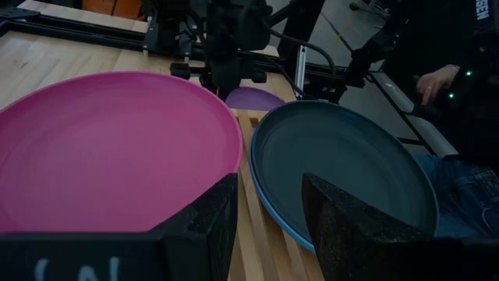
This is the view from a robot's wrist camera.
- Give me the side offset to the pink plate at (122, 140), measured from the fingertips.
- 130 mm left.
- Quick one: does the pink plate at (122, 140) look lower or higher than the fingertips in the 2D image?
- The pink plate at (122, 140) is higher in the 2D image.
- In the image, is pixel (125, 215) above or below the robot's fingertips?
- In the image, pixel (125, 215) is below the robot's fingertips.
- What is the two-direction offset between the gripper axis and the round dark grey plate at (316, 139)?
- The gripper should go 62 mm right and 37 mm down.
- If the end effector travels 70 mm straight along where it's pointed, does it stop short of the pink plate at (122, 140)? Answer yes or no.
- yes
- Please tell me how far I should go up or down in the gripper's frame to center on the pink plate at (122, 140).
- The up/down offset of the pink plate at (122, 140) from the tool axis, in the gripper frame, is 22 mm down.
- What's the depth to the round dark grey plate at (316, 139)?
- 283 mm from the camera.
